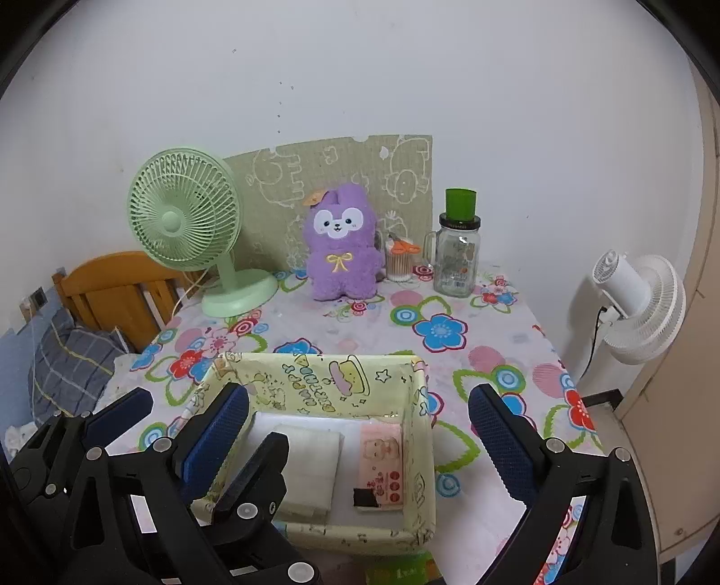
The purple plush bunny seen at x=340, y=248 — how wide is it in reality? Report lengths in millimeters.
122 millimeters
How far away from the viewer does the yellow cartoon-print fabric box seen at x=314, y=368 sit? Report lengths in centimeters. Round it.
24 centimeters
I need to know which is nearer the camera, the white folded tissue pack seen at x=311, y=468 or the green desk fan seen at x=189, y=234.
the white folded tissue pack
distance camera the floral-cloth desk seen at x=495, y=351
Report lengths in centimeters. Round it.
35 centimeters
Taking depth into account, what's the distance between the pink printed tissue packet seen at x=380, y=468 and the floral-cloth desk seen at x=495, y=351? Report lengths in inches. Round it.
9 inches
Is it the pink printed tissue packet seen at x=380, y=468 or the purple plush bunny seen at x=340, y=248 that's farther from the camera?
the purple plush bunny
